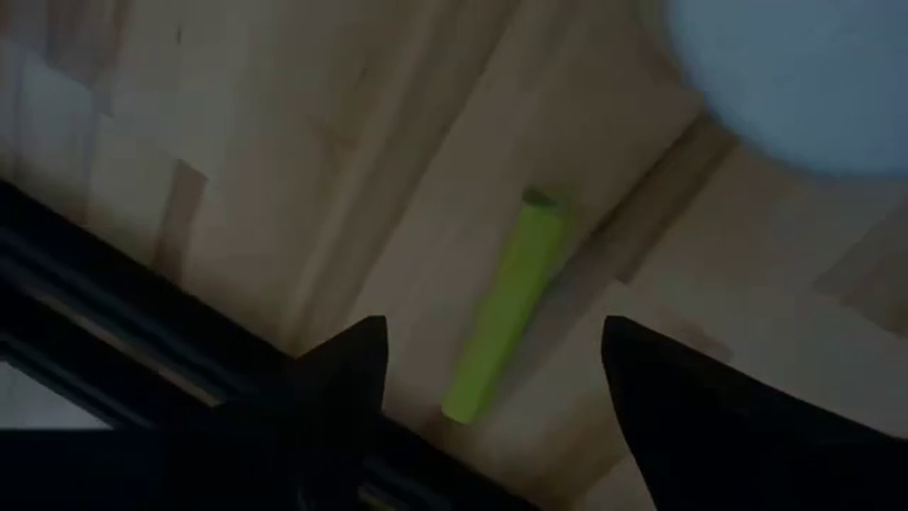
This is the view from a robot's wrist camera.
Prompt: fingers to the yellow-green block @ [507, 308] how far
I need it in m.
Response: ~0.030 m

